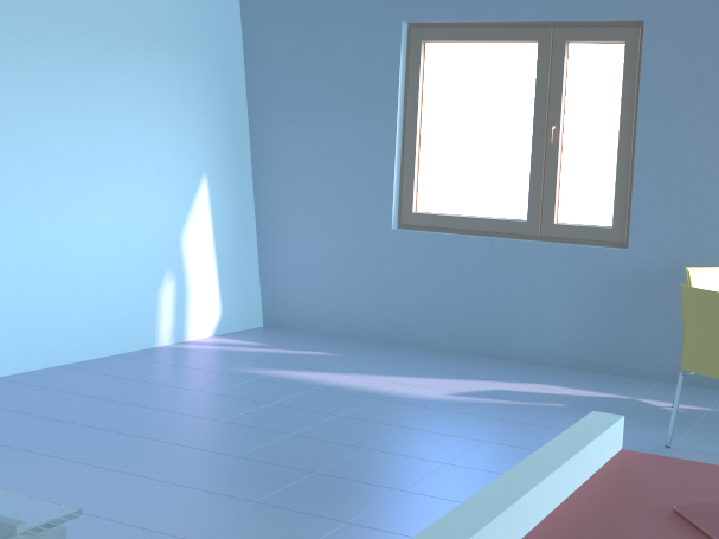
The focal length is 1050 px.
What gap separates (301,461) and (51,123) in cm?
242

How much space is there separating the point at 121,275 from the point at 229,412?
58.1 inches

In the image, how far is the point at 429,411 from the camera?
486cm

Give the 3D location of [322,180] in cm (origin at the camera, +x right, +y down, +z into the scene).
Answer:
(-23, -56, 668)

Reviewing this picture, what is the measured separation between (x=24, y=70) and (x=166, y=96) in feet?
3.53

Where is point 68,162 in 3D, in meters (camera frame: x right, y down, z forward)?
(-1.49, -0.55, 5.49)

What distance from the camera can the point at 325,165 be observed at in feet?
21.8

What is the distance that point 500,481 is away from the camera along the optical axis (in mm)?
1221

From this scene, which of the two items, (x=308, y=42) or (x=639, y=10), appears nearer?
(x=639, y=10)

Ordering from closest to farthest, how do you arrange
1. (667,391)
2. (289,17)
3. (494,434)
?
(494,434) < (667,391) < (289,17)

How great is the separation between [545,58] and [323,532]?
3.57 meters

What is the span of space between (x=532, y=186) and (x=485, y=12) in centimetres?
105

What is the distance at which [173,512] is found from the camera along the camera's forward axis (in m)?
3.41

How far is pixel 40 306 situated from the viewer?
537 centimetres

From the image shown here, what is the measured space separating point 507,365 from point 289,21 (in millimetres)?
2589

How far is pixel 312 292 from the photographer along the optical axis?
6777 millimetres

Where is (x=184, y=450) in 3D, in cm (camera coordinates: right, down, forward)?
(-67, 69, 409)

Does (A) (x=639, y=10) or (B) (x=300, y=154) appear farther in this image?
(B) (x=300, y=154)

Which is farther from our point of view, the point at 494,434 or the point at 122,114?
the point at 122,114

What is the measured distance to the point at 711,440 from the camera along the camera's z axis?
4542mm

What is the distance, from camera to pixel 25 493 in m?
3.54

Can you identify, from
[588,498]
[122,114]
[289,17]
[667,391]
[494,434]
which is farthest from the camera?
[289,17]

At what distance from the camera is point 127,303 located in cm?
589
